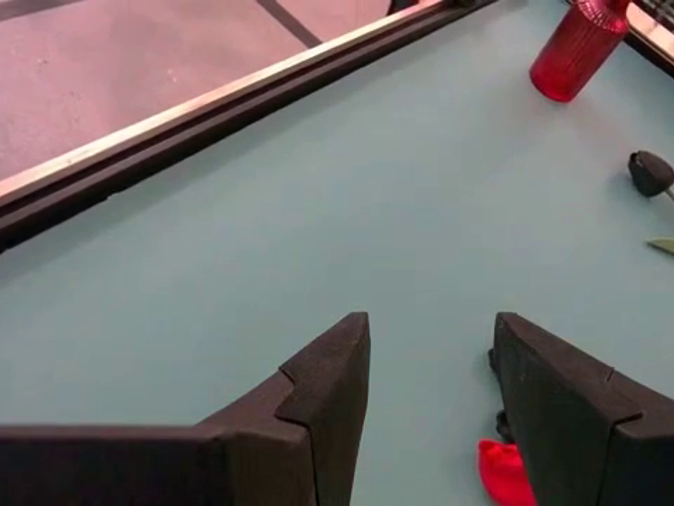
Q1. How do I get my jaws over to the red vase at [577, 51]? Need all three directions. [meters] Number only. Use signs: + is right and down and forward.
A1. +0.166, -0.093, +0.388

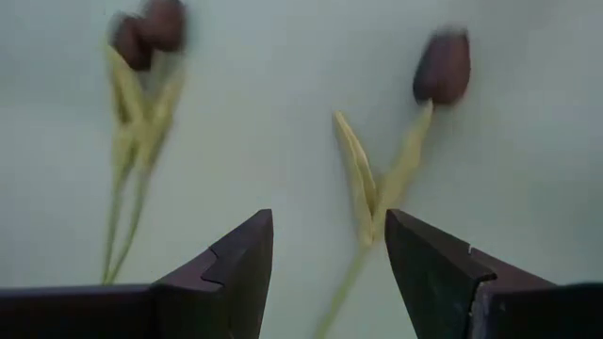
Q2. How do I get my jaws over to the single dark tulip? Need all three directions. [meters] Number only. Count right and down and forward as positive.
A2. +0.070, -0.050, +0.099

